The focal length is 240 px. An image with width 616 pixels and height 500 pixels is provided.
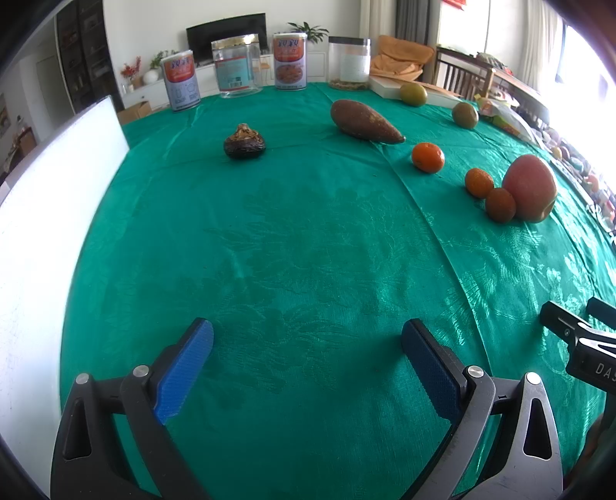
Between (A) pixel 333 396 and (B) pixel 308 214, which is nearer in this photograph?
(A) pixel 333 396

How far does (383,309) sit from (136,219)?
20.2 centimetres

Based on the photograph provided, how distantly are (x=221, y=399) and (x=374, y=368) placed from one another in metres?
0.074

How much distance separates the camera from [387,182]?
186 millimetres

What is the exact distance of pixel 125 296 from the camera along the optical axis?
12.4 centimetres

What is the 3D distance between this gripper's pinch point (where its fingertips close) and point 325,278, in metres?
0.024

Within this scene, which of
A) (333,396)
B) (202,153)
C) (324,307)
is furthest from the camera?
(202,153)

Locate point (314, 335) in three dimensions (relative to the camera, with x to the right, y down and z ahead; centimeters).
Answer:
(0.5, 4.0, 11.3)

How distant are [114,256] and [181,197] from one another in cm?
7.7

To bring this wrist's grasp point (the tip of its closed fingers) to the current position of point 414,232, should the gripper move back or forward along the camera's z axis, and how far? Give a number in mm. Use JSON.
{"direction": "forward", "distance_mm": 22}

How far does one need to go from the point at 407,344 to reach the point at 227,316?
0.092 meters

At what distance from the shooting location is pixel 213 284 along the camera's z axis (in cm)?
13.0

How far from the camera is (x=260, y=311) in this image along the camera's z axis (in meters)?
0.121

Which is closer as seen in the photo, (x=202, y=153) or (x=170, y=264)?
(x=170, y=264)

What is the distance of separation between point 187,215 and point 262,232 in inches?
2.60

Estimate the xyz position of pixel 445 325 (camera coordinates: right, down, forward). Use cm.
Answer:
(7.8, 4.0, 11.1)

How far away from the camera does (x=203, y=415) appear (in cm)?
8.6

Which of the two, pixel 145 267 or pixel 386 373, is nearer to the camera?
pixel 386 373

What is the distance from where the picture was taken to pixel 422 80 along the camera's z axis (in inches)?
66.70

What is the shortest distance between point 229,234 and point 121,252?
0.094 m

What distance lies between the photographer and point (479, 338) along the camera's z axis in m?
0.104

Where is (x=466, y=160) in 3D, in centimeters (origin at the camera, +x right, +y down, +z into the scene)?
(19.5, -11.3, 22.3)

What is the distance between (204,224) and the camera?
16.0cm

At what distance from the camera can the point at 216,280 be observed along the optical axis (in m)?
0.132

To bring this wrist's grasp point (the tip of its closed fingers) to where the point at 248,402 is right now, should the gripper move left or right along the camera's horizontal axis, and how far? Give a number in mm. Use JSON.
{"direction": "left", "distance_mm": 26}

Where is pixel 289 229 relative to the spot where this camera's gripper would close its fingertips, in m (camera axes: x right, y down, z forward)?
(-0.010, -0.051, 0.024)

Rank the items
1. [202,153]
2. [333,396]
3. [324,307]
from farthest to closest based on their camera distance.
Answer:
[202,153] → [324,307] → [333,396]
